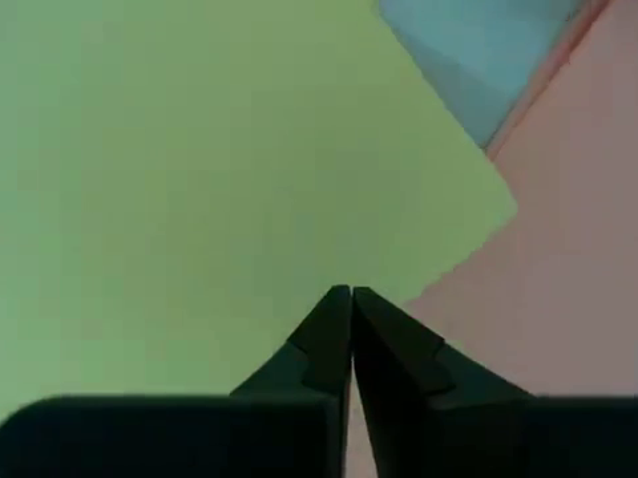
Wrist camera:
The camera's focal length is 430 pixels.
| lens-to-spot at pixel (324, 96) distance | 129 mm |
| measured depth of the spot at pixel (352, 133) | 131 mm |
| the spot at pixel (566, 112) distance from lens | 127 mm |
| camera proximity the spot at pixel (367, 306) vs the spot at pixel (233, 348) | the spot at pixel (367, 306) |
